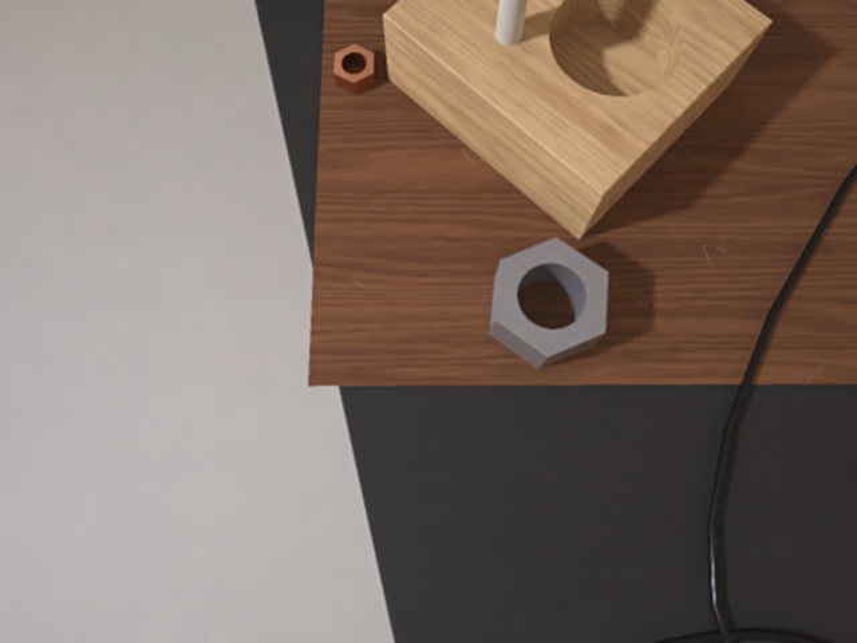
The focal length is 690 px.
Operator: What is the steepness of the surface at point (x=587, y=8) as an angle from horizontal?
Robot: 90 deg
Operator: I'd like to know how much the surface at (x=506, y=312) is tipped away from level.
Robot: 0 deg
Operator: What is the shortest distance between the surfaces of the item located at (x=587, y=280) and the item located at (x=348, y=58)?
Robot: 98 millimetres
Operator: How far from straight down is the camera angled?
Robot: 16 deg
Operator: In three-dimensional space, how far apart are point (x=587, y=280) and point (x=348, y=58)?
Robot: 136 millimetres
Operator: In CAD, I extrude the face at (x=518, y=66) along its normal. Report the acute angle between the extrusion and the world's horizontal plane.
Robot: 90 deg
